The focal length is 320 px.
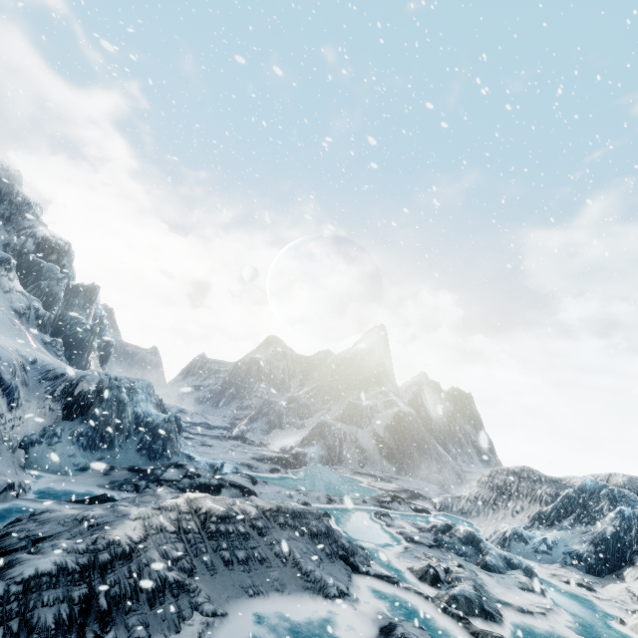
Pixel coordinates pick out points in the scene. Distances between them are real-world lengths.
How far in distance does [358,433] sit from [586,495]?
108 feet

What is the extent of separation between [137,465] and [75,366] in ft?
57.9

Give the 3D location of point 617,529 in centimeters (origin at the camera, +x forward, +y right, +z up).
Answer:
(1908, 1786, -1261)

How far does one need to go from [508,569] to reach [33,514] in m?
19.3

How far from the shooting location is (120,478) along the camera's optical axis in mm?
15875

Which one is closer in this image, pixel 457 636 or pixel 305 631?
pixel 305 631

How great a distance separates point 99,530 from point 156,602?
2.62 metres

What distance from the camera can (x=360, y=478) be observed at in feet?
124

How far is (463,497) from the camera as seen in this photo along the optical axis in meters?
29.2

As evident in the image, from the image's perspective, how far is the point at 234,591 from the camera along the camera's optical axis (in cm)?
857

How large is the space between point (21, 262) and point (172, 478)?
2925 cm

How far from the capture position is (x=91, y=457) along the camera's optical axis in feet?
57.3

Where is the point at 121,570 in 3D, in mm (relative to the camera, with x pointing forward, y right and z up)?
(7094, -4400, -5597)

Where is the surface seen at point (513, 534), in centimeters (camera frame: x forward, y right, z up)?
(1961, 1198, -1327)

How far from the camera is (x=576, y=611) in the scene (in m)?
13.3

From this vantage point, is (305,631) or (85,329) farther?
(85,329)

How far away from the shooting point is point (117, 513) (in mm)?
9094

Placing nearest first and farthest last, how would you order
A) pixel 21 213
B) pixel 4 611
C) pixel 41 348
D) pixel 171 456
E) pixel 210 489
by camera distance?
pixel 4 611
pixel 210 489
pixel 171 456
pixel 41 348
pixel 21 213

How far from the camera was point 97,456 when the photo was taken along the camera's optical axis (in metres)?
17.7

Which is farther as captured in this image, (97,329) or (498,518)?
(97,329)

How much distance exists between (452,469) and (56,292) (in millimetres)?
59532

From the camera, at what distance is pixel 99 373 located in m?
20.5

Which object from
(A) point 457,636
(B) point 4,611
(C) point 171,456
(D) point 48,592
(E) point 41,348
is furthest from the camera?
(E) point 41,348
